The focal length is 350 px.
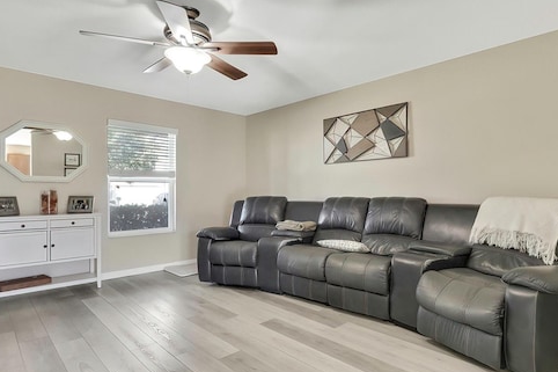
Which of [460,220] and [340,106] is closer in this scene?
[460,220]

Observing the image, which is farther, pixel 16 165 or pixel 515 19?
pixel 16 165

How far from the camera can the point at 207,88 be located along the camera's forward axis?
4.64 m

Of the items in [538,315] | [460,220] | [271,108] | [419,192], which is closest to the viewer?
[538,315]

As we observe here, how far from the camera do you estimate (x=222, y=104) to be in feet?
17.5

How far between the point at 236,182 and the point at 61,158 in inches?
97.2

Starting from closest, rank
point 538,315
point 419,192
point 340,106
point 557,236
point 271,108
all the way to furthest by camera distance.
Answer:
point 538,315
point 557,236
point 419,192
point 340,106
point 271,108

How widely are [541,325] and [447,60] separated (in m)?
2.54

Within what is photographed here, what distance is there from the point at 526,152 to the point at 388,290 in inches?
65.8

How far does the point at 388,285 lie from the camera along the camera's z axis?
277 cm

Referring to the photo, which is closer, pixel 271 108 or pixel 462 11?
pixel 462 11

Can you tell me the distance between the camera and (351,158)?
4.27m

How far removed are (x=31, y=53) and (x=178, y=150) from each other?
205 centimetres

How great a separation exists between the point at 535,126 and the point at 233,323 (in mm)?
2999

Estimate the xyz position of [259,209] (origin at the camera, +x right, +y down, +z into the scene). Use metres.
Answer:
(-0.24, 0.30, 4.67)

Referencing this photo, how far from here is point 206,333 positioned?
2.74 m

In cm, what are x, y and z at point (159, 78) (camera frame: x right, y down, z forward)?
(-143, -131, 427)

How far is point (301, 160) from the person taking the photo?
5.00 m

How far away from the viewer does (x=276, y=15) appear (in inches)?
107

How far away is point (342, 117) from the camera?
14.4 ft

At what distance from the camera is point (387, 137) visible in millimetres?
3897

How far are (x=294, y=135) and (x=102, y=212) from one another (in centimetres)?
271

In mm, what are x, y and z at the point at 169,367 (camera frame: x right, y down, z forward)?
(-659, 1106, 2235)
